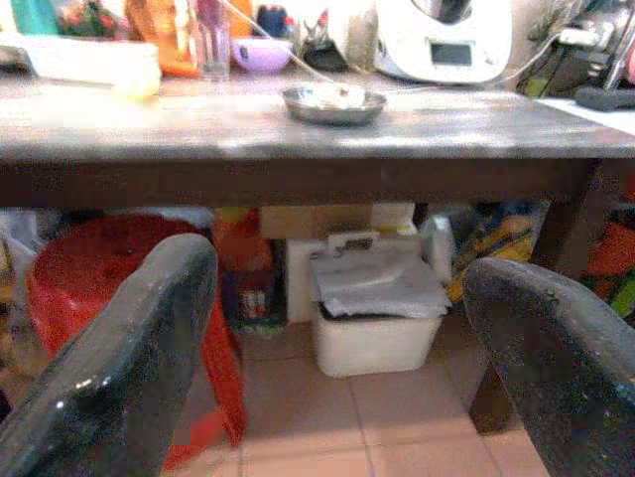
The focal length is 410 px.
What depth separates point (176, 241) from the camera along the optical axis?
0.093 meters

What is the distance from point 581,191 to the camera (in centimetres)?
60.5

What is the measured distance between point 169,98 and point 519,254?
2.699 feet

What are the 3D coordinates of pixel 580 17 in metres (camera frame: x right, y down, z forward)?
(0.615, -0.516, 0.938)

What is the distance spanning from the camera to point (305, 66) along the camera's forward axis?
0.901 m

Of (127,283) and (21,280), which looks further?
(21,280)

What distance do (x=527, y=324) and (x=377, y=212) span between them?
1072mm

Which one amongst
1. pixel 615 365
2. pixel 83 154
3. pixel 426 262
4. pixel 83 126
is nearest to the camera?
pixel 615 365

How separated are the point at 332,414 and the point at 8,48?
3.278 feet

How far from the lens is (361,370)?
1.055 m

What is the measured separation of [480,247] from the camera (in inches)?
42.81

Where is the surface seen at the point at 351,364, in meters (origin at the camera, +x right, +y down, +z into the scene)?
(0.082, 0.329, 1.033)

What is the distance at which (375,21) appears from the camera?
40.21 inches

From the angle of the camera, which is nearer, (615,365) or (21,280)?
(615,365)

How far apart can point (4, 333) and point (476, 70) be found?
4.186 feet

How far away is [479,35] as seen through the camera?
0.860 metres

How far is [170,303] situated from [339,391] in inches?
40.55

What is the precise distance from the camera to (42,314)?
2.112 ft

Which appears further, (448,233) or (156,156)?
(448,233)

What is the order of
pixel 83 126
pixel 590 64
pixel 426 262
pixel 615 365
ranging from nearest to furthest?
pixel 615 365 < pixel 83 126 < pixel 590 64 < pixel 426 262

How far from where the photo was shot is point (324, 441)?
0.913 metres

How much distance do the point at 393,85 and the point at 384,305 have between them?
490 mm

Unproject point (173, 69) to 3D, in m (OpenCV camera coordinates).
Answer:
(-0.290, -0.331, 0.789)
